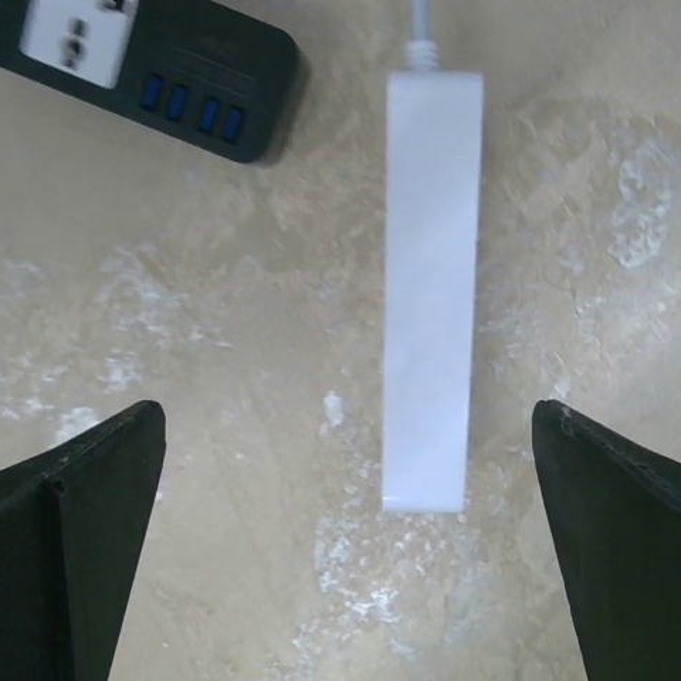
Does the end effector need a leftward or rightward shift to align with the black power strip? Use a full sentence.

From the hand's current position, the black power strip is to the left.

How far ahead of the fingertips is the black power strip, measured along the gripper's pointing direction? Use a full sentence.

The forward offset of the black power strip from the gripper's fingertips along the gripper's axis is 0.13 m.

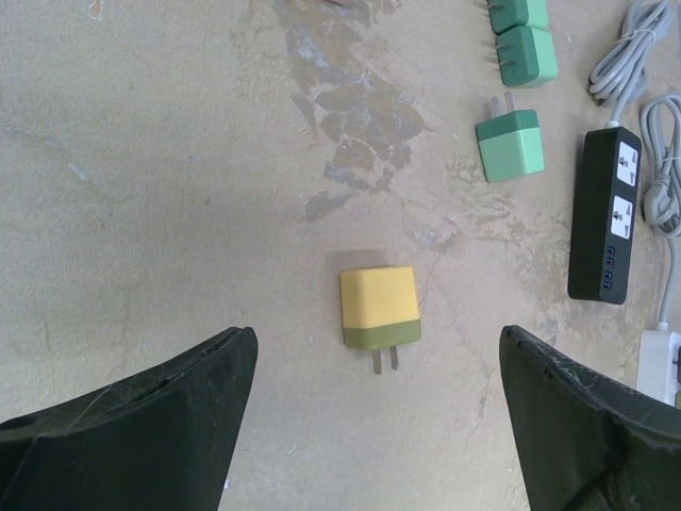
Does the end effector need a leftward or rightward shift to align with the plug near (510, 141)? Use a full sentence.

From the hand's current position, the plug near (510, 141) is to the right.

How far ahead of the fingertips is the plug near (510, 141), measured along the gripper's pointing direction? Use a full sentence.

The forward offset of the plug near (510, 141) from the gripper's fingertips along the gripper's axis is 0.20 m.

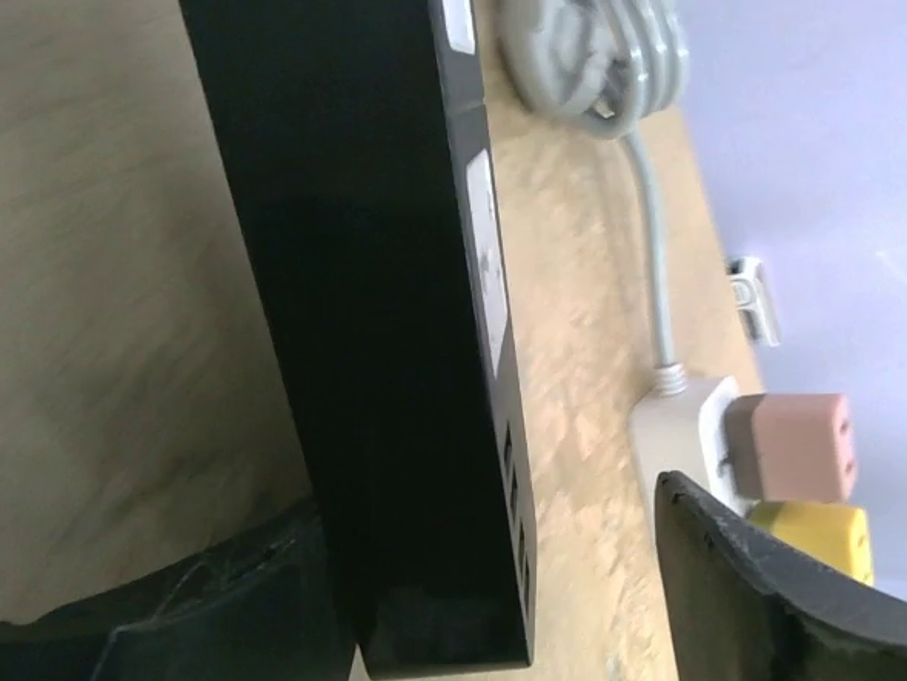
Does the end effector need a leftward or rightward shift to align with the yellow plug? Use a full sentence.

From the hand's current position, the yellow plug is to the right.

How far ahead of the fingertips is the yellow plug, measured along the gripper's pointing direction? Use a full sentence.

The forward offset of the yellow plug from the gripper's fingertips along the gripper's axis is 0.05 m.

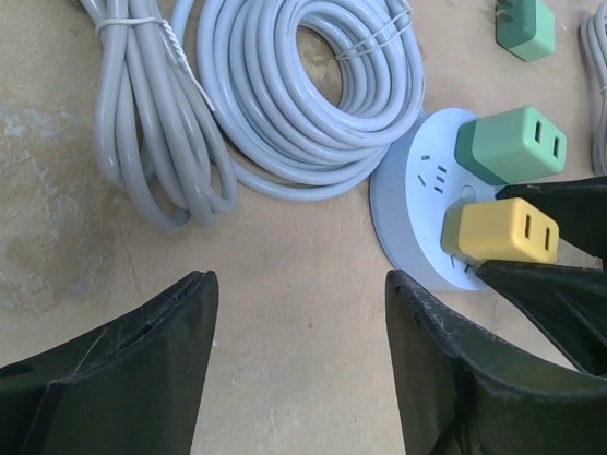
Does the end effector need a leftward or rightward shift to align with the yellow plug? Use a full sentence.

From the hand's current position, the yellow plug is to the right.

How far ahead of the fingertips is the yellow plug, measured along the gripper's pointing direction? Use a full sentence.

The forward offset of the yellow plug from the gripper's fingertips along the gripper's axis is 0.06 m.

